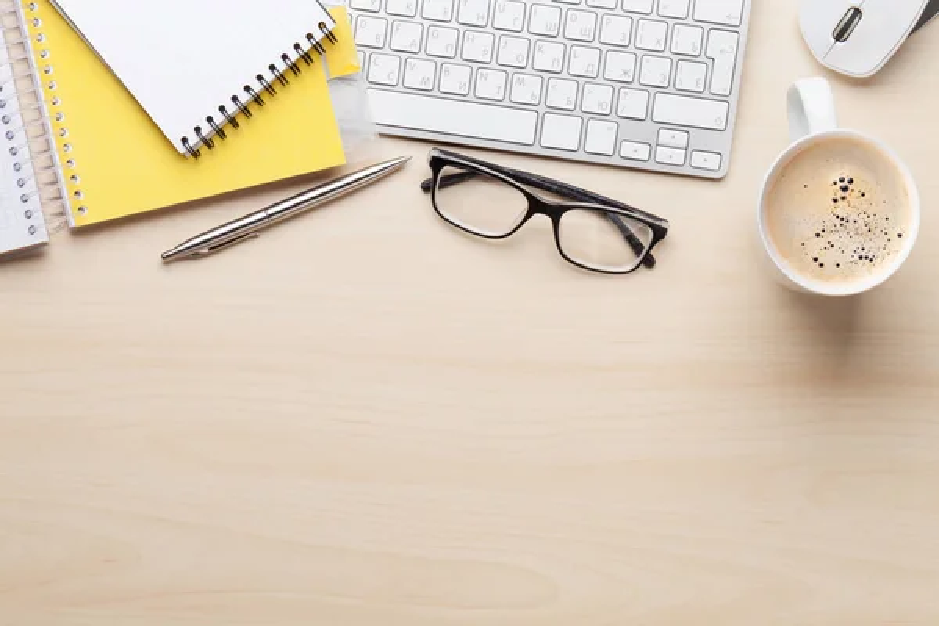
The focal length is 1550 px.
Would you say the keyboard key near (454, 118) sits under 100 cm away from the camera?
Yes
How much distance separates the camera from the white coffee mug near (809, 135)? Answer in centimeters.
76.4 cm
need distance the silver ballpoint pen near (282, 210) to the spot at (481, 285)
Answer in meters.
0.112 m
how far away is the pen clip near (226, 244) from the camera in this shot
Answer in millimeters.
820 mm
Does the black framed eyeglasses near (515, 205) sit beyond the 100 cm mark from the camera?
No
